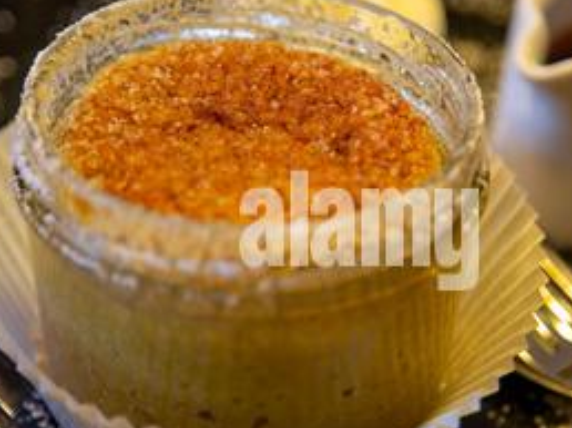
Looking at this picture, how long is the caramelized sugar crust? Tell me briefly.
Maybe 2.5 in.
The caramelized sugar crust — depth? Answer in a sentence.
Its depth is about 15.3 in.
